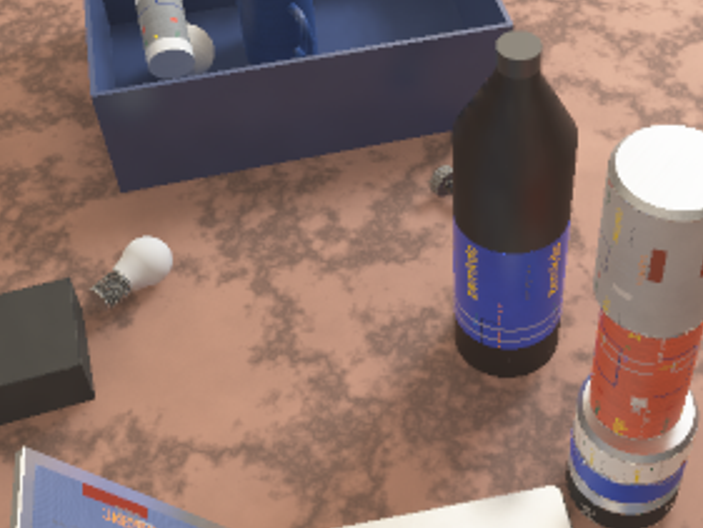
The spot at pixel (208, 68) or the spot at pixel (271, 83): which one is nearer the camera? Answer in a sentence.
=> That would be the spot at pixel (271, 83).
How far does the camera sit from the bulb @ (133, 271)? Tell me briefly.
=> Around 989 millimetres.
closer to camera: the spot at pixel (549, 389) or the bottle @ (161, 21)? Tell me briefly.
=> Looks like the spot at pixel (549, 389).
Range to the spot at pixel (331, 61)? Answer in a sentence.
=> I'd say 1025 millimetres.
